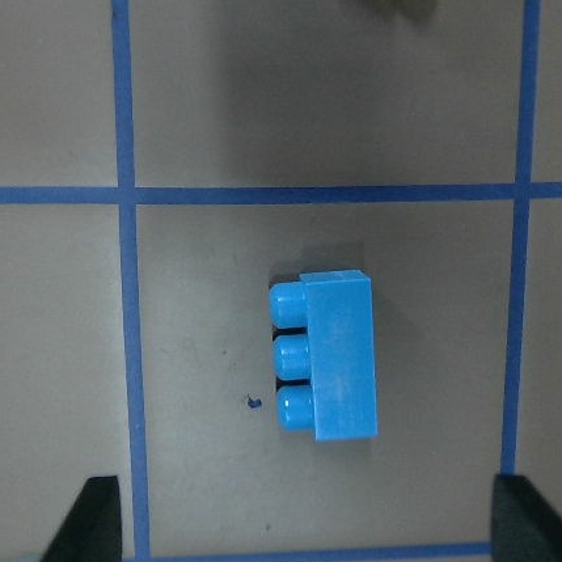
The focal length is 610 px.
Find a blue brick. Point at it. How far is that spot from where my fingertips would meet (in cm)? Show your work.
Where the fingertips would meet: pixel (309, 486), depth ≈ 16.0 cm
Blue brick: pixel (328, 304), depth ≈ 33.8 cm
Ahead = object depth − fingertip depth = 33.8 − 16.0 = 17.8 cm
Right of the fingertips ≈ 2.4 cm
Down from the fingertips ≈ -3.7 cm
Straight-line distance = √(ahead² + right² + down²) = √(17.8² + 2.4² + (-3.7)²) = 18.3 cm
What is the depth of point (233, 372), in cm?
37.5
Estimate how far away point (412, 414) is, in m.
0.388
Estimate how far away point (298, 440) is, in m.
0.386
